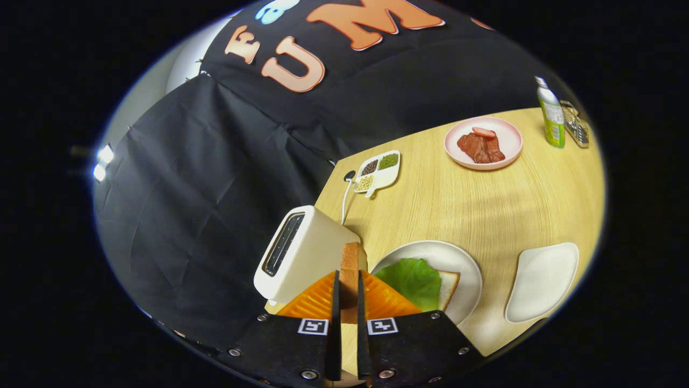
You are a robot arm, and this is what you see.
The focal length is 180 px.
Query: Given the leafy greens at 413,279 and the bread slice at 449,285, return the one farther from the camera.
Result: the leafy greens
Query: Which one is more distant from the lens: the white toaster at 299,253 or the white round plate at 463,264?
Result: the white toaster
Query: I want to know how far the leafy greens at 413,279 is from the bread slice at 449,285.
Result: 62 millimetres
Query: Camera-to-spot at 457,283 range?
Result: 198 millimetres
